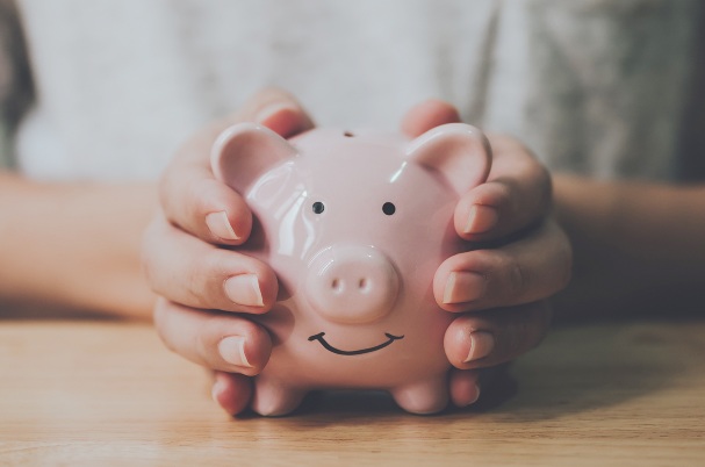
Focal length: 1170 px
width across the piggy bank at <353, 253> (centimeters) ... 9
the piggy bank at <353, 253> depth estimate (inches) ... 15
